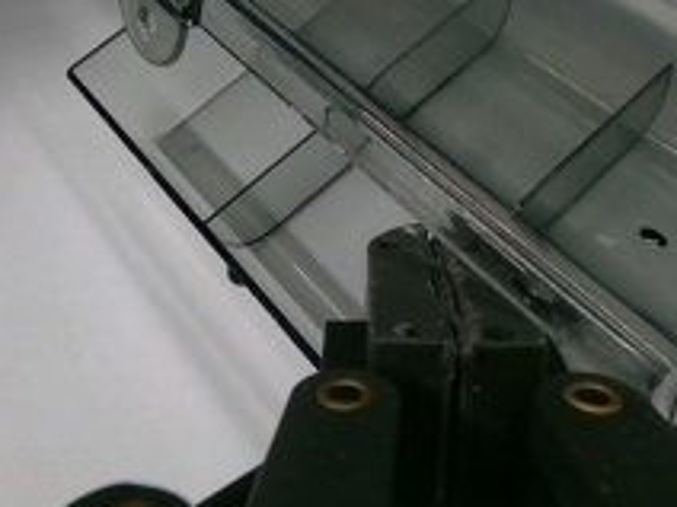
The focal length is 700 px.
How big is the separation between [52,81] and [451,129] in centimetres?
16.3

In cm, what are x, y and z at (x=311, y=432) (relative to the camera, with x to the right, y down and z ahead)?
(-0.2, 1.7, 6.6)

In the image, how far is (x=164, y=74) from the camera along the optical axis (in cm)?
26.1

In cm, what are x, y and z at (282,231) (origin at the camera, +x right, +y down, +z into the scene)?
(-1.7, -0.7, 21.5)

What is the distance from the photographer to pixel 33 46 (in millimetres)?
288

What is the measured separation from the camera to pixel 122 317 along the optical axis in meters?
0.219

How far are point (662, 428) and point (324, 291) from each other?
143 mm

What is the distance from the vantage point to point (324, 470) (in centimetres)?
6.0

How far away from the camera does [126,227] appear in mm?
234

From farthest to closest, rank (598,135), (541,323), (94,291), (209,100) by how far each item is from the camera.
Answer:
(209,100)
(94,291)
(598,135)
(541,323)

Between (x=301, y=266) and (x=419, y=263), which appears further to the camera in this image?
(x=301, y=266)

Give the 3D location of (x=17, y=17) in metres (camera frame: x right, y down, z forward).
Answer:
(-0.139, -0.102, 0.299)

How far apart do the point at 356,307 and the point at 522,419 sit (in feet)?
0.406

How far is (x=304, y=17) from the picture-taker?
249 mm

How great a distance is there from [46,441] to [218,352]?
5.7 cm

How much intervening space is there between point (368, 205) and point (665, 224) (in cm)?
8.4

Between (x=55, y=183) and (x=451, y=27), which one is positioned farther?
(x=55, y=183)

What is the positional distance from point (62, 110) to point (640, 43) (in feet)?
0.674

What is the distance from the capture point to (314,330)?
19.8 cm

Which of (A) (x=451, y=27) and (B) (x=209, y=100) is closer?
(A) (x=451, y=27)

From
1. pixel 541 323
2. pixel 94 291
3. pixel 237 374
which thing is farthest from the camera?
pixel 94 291

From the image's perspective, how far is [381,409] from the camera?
6.8 cm

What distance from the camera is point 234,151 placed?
9.24 inches
